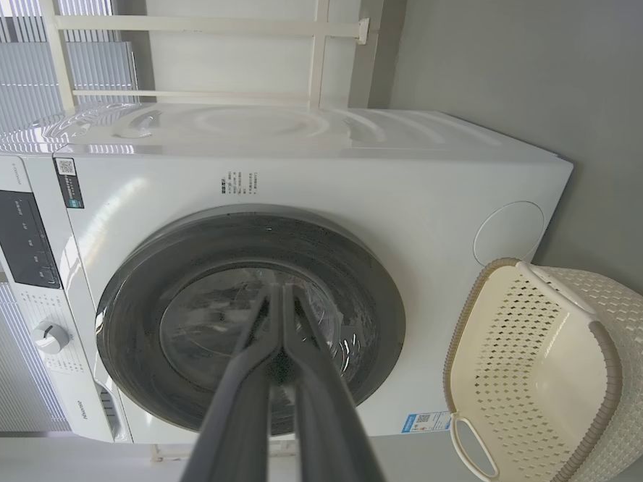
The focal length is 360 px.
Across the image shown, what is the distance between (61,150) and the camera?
369 mm

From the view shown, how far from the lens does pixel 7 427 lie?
4.902ft

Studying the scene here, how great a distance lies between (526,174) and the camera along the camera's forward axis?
0.472 metres

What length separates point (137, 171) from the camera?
1.257 feet

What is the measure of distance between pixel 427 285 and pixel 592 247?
201 millimetres

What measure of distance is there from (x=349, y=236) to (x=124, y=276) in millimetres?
284

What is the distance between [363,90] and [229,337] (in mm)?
776

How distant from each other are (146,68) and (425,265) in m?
0.962

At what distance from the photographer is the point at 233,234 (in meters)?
0.407

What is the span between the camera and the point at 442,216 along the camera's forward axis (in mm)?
482

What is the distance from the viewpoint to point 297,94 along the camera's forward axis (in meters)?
1.063

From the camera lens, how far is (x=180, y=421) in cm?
56.4

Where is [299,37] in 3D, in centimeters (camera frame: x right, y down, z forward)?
(-6.1, -57.7, 99.3)

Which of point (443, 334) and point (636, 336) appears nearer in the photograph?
point (636, 336)

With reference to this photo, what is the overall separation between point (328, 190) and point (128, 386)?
0.417m

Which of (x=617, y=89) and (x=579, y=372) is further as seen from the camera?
(x=579, y=372)

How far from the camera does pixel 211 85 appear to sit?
3.325 feet

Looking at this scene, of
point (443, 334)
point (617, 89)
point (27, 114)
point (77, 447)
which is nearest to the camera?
point (617, 89)

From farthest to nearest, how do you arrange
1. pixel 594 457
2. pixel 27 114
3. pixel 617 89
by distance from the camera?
pixel 27 114 > pixel 617 89 > pixel 594 457

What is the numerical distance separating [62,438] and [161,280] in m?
1.760

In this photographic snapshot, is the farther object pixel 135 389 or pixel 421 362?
pixel 421 362

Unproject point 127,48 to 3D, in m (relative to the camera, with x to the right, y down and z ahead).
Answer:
(-0.552, -0.555, 0.935)

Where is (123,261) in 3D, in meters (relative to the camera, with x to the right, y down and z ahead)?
(-0.247, 0.026, 0.417)
